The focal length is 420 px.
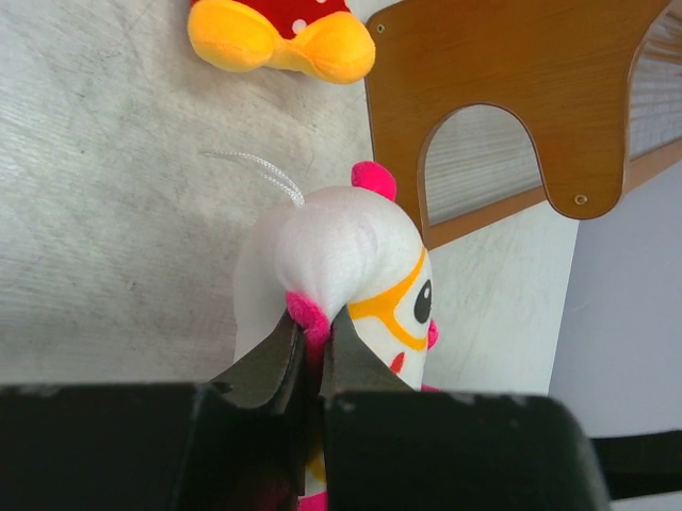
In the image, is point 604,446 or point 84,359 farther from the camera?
point 84,359

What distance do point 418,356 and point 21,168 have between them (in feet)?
0.635

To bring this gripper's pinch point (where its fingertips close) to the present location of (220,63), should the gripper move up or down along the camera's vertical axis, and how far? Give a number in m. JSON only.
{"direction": "up", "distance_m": 0.111}

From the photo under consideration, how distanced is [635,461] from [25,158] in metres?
0.296

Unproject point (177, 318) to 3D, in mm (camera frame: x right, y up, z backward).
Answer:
(-93, -34, -241)

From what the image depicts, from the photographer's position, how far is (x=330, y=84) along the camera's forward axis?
0.993ft

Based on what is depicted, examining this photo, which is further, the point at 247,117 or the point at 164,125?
the point at 247,117

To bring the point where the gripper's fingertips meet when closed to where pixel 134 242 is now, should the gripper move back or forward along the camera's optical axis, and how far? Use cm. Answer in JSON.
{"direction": "forward", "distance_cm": 7.2}

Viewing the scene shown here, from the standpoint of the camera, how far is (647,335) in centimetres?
64.9

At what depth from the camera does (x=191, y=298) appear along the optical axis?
24.6cm

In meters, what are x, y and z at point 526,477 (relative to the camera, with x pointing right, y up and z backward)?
(0.014, -0.016, -0.030)

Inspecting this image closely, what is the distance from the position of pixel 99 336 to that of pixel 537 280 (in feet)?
1.819

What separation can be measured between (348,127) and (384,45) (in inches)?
2.47

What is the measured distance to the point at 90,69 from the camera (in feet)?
0.656

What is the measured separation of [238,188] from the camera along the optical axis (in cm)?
26.0

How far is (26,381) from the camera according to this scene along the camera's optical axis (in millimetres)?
194

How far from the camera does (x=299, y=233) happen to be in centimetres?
13.8

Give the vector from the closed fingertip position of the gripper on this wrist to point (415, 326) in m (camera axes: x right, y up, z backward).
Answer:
(0.036, -0.010, -0.020)

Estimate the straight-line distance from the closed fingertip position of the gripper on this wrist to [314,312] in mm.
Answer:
30

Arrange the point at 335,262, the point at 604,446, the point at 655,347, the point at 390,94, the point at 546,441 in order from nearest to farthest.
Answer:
1. the point at 546,441
2. the point at 335,262
3. the point at 604,446
4. the point at 390,94
5. the point at 655,347

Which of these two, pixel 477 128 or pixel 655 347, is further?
pixel 655 347

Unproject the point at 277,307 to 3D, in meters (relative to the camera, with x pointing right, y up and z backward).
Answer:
(-0.020, -0.016, -0.139)

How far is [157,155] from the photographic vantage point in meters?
0.225

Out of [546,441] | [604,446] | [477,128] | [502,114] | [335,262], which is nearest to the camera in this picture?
[546,441]

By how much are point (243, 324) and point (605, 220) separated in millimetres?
762

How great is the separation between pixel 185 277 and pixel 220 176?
0.063 m

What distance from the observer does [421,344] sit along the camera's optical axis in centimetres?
17.5
